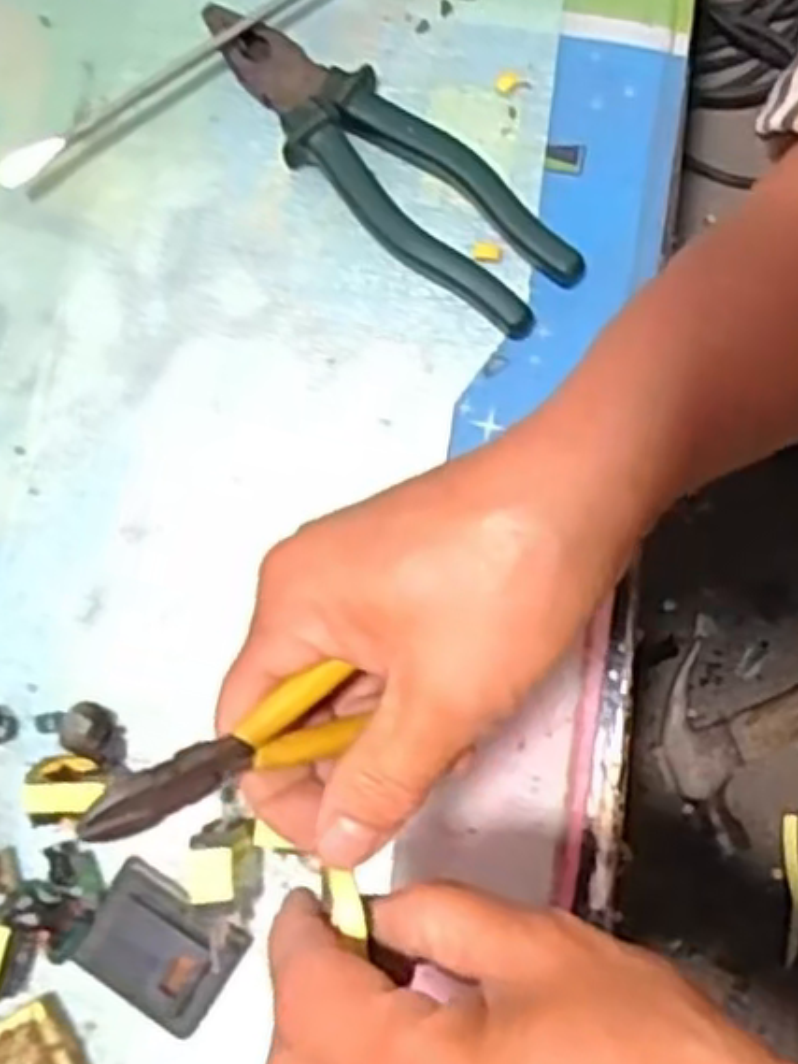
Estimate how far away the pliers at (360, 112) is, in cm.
50.8
